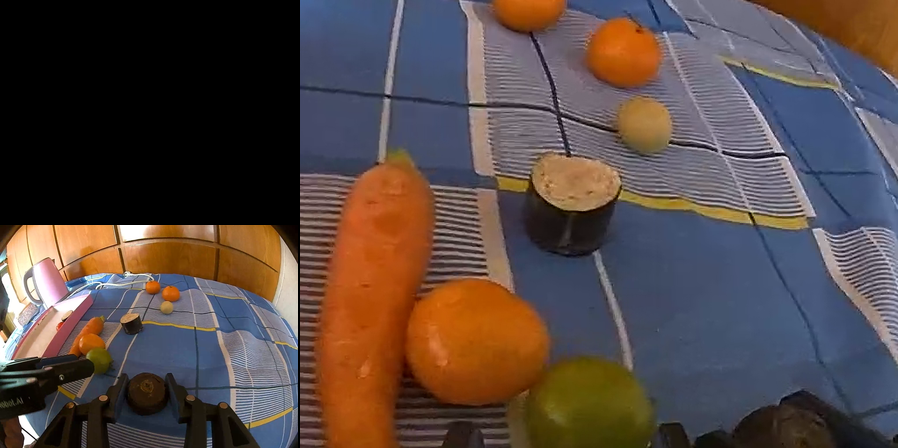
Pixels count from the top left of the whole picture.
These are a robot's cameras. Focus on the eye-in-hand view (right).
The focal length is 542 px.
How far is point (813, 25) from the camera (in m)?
0.528
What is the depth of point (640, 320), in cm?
18.6
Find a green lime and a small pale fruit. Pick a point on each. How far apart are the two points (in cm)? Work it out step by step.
Green lime: pixel (591, 414), depth ≈ 13.4 cm
Small pale fruit: pixel (644, 124), depth ≈ 23.5 cm
Offset across the image ≈ 11.1 cm
Depth offset = 23.5 - 13.4 = 10.1 cm
Distance = sqrt(offset across the image^2 + depth offset^2) = sqrt(11.1^2 + 10.1^2) = 15.0 cm
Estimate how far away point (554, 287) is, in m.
0.181
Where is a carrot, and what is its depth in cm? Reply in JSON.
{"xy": [374, 324], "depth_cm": 12.7}
